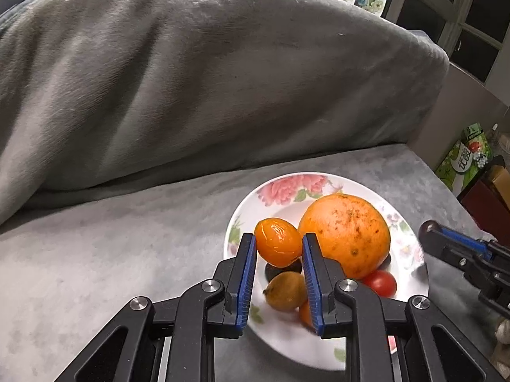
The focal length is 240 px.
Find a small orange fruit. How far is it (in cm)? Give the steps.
Pixel: (278, 247)
Edge pixels: (278, 218), (278, 268)
Apparent size = 268 − 218 = 50 px
Physical size ≈ 2.7 cm
Depth = focal length × physical size / apparent size = 240 × 2.7 / 50 = 13.0 cm
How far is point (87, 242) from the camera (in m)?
0.15
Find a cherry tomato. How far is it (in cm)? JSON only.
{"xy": [380, 282], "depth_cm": 16.3}
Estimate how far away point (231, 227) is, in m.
0.17
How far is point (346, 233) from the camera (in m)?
0.16
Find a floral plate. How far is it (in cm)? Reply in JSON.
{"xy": [241, 216], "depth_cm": 18.4}
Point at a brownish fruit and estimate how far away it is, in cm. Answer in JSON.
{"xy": [284, 290], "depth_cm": 13.9}
